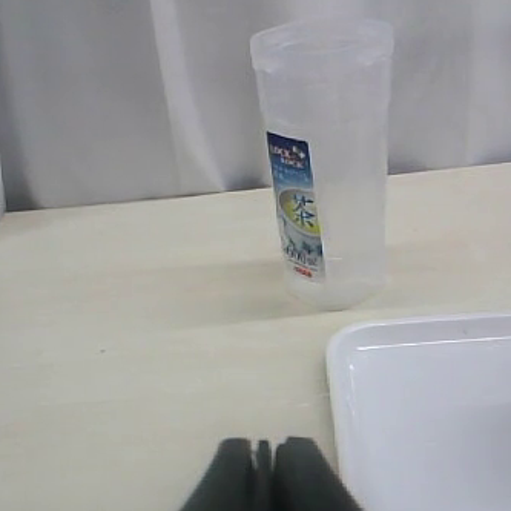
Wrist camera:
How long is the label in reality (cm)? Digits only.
9.4

